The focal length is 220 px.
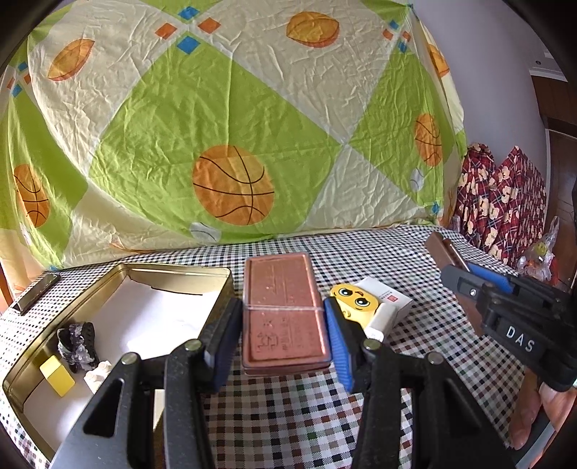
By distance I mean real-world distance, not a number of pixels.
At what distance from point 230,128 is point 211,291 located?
11.22 inches

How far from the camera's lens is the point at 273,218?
1.466 ft

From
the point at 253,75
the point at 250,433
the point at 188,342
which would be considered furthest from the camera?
the point at 253,75

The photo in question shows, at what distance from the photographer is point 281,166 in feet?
1.345

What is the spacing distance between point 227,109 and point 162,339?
1.242 ft

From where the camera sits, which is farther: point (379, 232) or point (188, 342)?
point (379, 232)

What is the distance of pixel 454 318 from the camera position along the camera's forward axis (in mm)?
219

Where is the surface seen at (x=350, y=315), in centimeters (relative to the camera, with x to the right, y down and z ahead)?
(7.4, 7.4, 22.4)

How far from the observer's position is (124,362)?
6.0 cm

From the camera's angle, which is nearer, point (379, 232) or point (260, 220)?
point (260, 220)

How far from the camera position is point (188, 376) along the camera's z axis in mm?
59

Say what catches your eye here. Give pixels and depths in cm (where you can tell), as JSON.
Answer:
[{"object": "yellow block", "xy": [57, 375]}, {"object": "yellow face toy", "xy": [355, 305], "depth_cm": 22.6}, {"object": "pink case", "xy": [283, 310], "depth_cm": 11.0}, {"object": "white block", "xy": [97, 375]}, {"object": "open gold tin", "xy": [180, 269], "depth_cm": 27.8}]

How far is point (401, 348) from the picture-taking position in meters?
0.193

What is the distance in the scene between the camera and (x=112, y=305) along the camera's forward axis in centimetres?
23.8

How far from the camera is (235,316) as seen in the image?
103mm

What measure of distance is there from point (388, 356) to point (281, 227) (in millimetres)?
407

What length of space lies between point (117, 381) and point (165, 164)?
0.387 m

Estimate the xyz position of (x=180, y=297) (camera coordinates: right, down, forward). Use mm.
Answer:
(-143, 71, 282)
